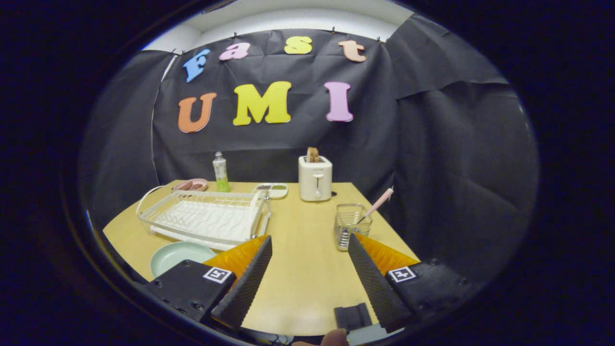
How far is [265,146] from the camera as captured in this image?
2.690 feet

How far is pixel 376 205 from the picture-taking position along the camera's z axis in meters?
0.294

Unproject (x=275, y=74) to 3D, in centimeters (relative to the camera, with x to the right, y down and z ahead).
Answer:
(-21.6, -68.9, 68.5)

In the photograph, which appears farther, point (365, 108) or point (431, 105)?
point (365, 108)

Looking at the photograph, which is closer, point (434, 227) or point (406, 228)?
point (434, 227)

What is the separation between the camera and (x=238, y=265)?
8.1 cm

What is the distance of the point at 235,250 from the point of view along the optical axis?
0.327 feet

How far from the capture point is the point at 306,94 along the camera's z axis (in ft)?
2.486

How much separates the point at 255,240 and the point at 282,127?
0.787 m

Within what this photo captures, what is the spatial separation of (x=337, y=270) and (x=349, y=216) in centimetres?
16.1

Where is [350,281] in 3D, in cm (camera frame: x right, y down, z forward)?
(7.3, 23.2, 22.4)

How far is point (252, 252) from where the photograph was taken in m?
0.102

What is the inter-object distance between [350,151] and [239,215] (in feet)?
2.355

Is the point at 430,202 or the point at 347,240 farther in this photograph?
the point at 430,202

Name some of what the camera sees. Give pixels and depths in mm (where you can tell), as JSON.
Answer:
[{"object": "spoon", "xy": [377, 204], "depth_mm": 293}, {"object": "small white tray", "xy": [272, 190]}, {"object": "plate", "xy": [178, 254]}, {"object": "green-tinted bottle", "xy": [221, 172], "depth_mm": 605}, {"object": "pink dish", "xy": [191, 185], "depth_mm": 658}, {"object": "basket", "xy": [350, 226], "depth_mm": 307}]

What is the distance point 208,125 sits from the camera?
71.9 cm

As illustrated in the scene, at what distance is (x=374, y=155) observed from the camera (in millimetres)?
907

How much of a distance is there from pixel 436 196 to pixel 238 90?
1240 millimetres
